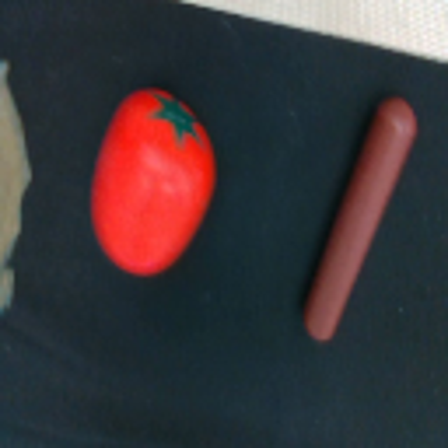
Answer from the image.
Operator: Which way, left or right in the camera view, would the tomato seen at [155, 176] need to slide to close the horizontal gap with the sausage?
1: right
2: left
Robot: 1
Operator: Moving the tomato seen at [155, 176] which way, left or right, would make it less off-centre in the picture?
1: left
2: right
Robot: 2
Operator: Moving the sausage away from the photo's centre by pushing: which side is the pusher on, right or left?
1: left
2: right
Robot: 1
